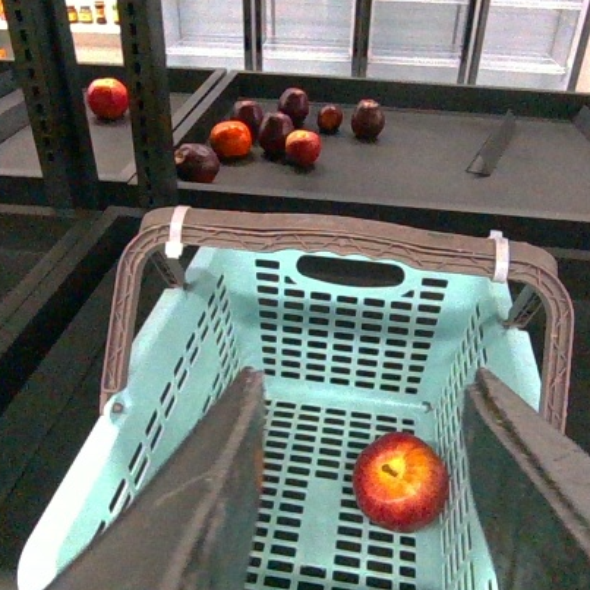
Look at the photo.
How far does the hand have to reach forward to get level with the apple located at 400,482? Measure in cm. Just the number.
25

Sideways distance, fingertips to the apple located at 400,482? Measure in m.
right 0.07

